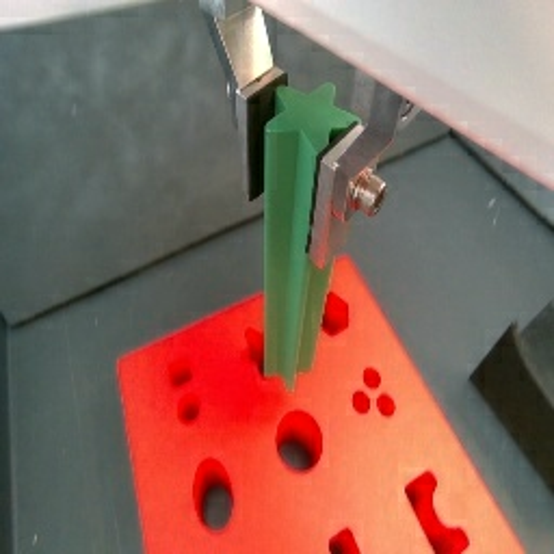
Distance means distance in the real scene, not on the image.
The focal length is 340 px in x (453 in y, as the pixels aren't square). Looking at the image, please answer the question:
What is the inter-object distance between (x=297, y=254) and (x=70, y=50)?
13.23 inches

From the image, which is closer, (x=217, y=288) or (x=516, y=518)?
(x=516, y=518)

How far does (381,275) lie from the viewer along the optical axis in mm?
404

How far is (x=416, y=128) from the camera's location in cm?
53.0

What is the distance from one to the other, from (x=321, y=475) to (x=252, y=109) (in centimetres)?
20.0

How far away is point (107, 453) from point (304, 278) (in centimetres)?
24.2

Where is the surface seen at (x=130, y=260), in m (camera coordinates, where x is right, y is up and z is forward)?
(-0.159, 0.016, 0.385)

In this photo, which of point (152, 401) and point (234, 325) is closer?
point (152, 401)

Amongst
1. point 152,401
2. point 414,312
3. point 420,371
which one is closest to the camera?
point 152,401

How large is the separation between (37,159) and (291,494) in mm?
341

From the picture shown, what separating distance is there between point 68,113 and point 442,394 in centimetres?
43.6

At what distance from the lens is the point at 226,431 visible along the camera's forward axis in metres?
0.26

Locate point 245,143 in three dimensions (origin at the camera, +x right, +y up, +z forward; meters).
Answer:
(-0.010, 0.039, 0.131)

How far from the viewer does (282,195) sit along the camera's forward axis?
13.6cm

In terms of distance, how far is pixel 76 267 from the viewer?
1.195ft

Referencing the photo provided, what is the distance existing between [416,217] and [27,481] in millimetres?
477

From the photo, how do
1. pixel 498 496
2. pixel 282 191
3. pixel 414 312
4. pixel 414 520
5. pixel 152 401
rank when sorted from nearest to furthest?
pixel 282 191, pixel 414 520, pixel 152 401, pixel 498 496, pixel 414 312

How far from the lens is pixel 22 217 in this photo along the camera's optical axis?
1.120 feet

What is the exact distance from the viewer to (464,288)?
39.8cm

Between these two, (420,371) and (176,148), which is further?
(176,148)

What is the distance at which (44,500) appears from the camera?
27.5 centimetres

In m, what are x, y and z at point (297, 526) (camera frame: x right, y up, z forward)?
(0.018, -0.126, 0.228)

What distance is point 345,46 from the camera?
78mm
